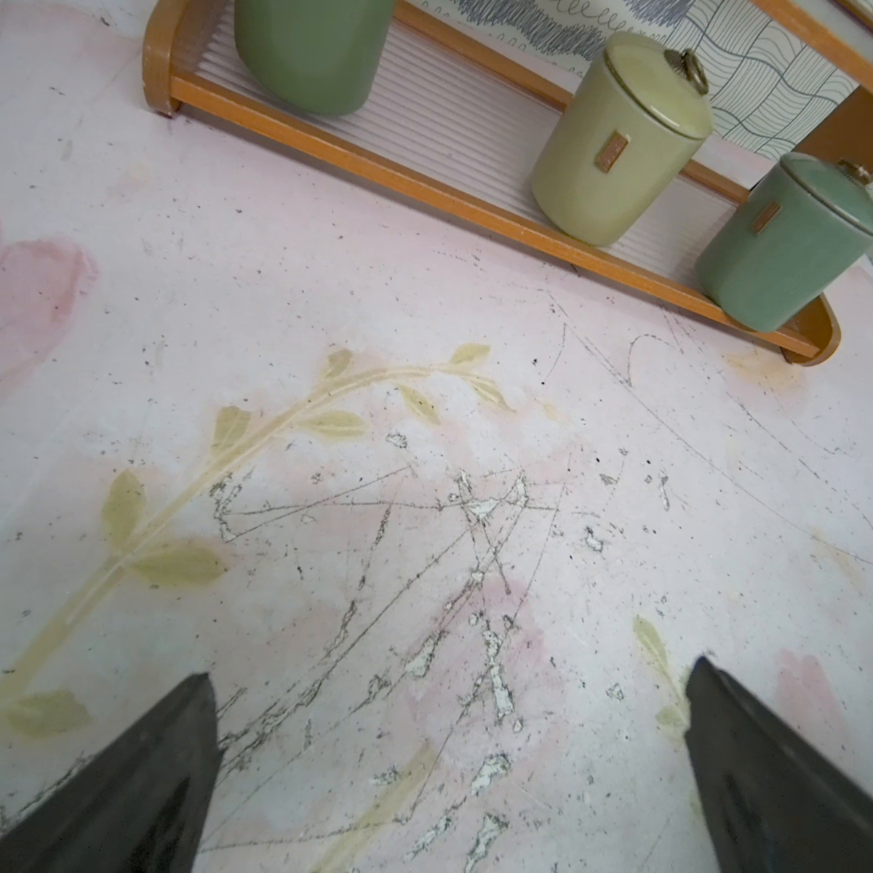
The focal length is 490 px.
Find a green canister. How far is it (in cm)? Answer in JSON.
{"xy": [308, 44], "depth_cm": 24.0}
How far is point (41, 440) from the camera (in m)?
0.169
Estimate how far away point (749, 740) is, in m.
0.077
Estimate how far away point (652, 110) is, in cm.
26.3
